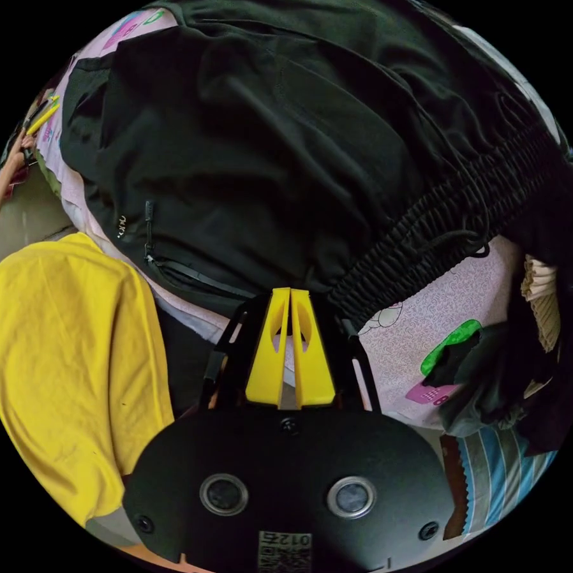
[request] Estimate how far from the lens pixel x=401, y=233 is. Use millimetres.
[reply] About 108 mm.
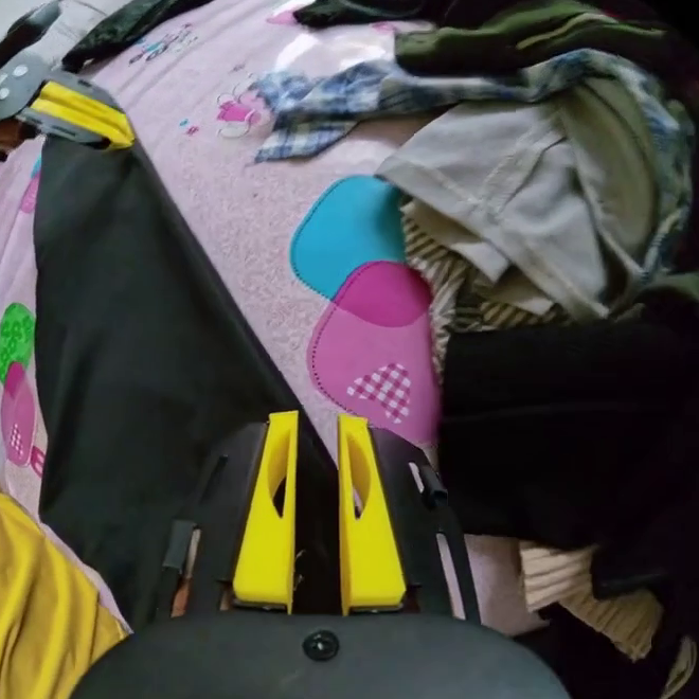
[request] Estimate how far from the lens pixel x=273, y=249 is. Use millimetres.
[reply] About 240 mm.
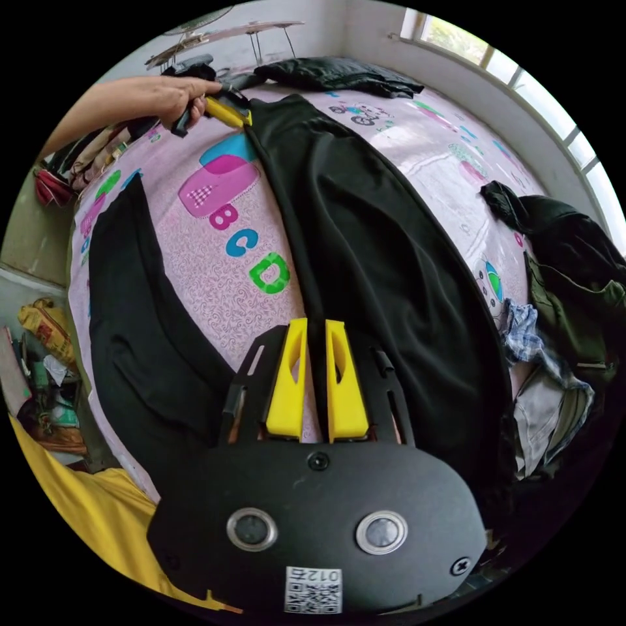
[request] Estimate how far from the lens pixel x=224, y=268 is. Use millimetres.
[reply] About 187 mm.
